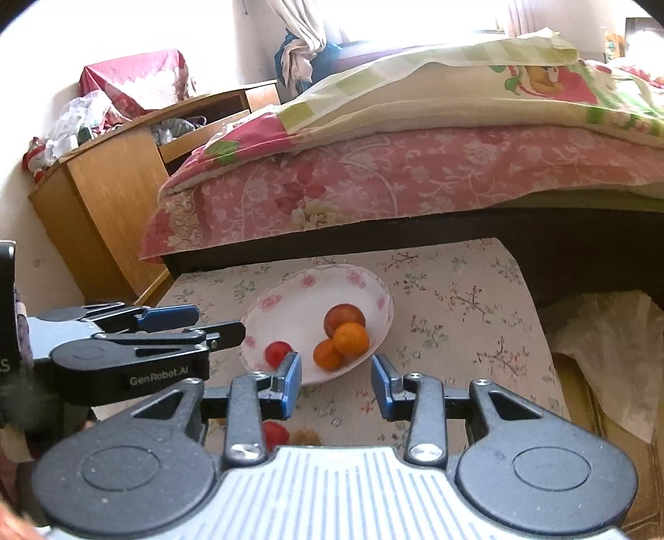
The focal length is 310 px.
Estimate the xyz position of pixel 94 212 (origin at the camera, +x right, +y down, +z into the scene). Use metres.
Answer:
(-0.687, -0.218, 0.667)

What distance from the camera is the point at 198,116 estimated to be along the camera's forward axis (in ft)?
3.58

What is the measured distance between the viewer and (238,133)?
17.30 inches

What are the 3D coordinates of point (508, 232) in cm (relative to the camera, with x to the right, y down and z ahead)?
(24.1, -7.8, 37.8)

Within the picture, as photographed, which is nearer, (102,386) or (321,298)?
(102,386)

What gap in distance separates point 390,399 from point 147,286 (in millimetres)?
992

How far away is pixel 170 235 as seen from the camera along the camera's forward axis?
0.52 m

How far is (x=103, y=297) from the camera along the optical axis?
913 millimetres

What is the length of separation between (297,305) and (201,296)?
0.20 m

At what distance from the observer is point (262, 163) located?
435 millimetres

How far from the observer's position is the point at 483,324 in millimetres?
301

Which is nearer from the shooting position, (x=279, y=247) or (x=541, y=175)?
(x=541, y=175)

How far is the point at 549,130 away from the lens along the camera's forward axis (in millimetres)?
298

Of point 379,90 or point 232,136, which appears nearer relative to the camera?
point 379,90

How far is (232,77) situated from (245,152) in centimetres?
218.2

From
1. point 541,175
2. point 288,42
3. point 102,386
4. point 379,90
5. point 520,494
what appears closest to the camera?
point 520,494

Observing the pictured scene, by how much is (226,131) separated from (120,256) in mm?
498

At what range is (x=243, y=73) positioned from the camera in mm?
2034

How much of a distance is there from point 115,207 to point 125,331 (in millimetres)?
790

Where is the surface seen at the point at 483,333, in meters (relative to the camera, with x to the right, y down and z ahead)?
(0.153, 0.047, 0.292)

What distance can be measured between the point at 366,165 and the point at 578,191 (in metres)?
0.31

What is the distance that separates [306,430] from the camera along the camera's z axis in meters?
0.24

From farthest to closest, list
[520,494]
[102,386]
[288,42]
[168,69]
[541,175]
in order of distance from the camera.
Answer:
[288,42] > [168,69] > [541,175] > [102,386] > [520,494]
